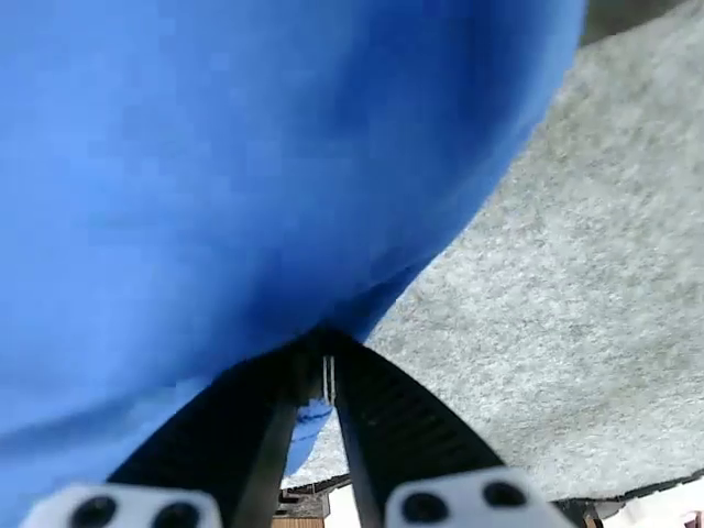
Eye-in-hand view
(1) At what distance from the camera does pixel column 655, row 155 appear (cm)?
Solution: Around 13.0 cm.
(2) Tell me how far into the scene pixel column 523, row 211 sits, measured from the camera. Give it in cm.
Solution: About 13.5 cm.
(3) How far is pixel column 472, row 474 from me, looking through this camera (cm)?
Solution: About 7.8 cm.
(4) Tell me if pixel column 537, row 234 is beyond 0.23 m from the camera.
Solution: no
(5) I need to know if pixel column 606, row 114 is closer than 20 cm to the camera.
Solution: yes
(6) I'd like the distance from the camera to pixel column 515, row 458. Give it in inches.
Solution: Its depth is about 10.3 in.
